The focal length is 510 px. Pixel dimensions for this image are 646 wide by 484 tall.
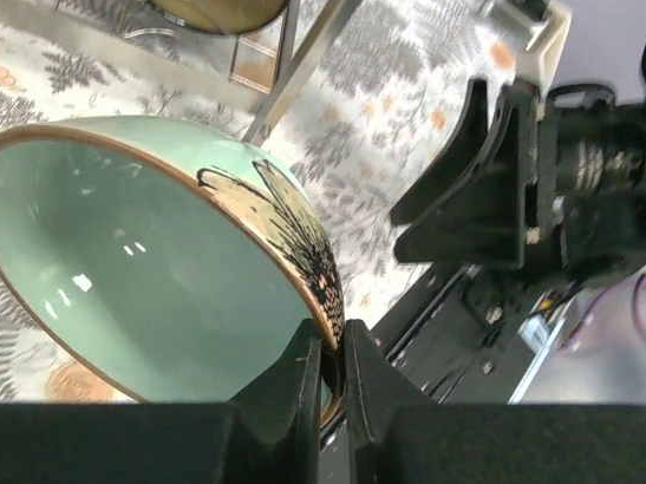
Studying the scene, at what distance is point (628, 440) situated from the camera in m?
0.032

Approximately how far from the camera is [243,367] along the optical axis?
0.605 feet

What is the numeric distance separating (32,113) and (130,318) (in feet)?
0.839

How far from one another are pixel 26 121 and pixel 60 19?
0.082 m

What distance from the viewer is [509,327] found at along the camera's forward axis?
0.509 metres

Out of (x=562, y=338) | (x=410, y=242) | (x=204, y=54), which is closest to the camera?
(x=410, y=242)

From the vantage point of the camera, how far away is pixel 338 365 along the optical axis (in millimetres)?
123

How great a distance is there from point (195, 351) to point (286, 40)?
0.303 metres

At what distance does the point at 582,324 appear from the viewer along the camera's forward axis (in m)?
0.569

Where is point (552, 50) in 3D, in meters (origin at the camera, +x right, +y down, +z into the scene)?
(0.133, -0.111, 0.290)

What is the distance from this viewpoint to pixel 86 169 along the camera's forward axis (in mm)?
162

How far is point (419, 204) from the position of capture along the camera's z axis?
1.259ft

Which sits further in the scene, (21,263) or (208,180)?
(21,263)

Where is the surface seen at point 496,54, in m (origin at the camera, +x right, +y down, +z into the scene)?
(0.226, -0.243, 0.655)

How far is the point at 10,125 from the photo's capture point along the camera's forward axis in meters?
0.361

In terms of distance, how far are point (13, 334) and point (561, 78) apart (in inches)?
28.36

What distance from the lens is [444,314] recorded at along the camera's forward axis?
1.584 feet

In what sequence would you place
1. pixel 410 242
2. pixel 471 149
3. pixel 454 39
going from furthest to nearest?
1. pixel 454 39
2. pixel 471 149
3. pixel 410 242

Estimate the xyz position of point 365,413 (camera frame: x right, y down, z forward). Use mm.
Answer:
(7, 27, 77)

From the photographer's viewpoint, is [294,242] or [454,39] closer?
[294,242]

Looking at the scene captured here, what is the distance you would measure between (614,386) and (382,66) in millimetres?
450

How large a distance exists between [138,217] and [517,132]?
20.0 centimetres

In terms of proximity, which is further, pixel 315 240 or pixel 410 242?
pixel 410 242
